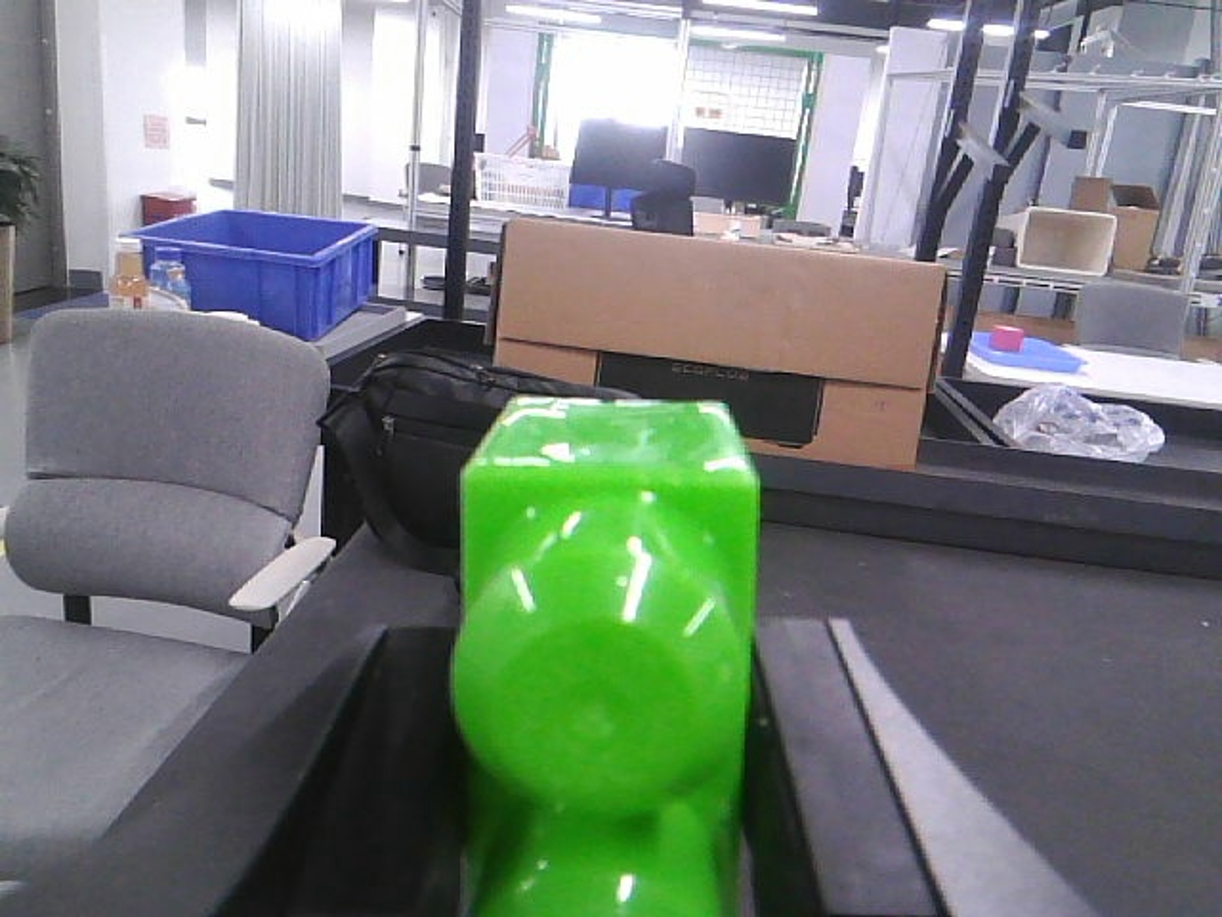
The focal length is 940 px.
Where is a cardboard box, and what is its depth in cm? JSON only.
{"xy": [816, 342], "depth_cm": 96.3}
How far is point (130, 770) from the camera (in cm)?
94.0
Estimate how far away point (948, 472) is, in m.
1.163
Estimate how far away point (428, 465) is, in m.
0.833
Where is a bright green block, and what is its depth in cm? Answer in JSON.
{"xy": [608, 514], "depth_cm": 8.8}
